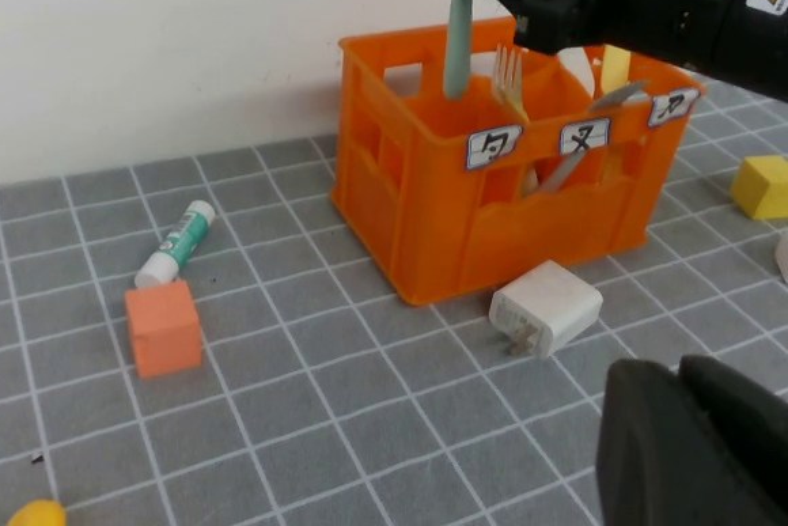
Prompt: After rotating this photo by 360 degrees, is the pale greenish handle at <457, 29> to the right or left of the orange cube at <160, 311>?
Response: Right

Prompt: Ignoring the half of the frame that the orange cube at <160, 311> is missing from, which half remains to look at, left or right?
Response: Left

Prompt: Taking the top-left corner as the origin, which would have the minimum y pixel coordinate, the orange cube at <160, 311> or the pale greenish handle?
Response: The pale greenish handle

